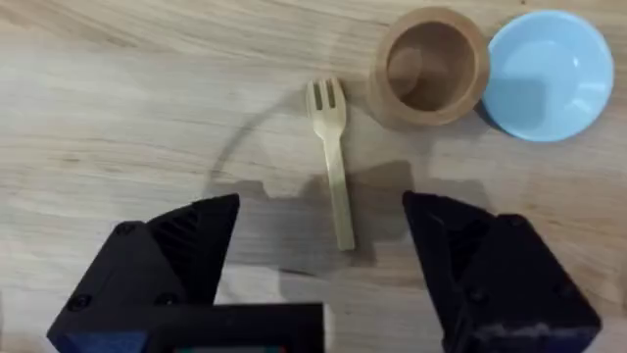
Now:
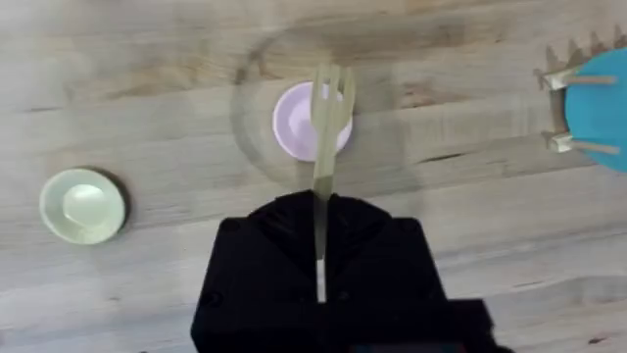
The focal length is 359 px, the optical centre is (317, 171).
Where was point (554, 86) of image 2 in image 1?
out of view
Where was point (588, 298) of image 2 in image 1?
out of view
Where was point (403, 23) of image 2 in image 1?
out of view
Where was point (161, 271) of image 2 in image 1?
out of view
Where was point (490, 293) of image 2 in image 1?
out of view
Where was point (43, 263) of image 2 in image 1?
out of view
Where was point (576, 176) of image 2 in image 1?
out of view
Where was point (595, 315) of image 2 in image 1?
out of view
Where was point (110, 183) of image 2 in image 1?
out of view
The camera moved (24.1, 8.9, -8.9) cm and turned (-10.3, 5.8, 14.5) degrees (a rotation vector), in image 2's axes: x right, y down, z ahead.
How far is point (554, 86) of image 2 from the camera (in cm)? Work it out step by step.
Same point in image 1: out of view, so can't triangulate
Estimated depth ≈ 36.6 cm
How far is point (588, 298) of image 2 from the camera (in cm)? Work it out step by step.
Same point in image 1: out of view, so can't triangulate
Estimated depth ≈ 44.6 cm
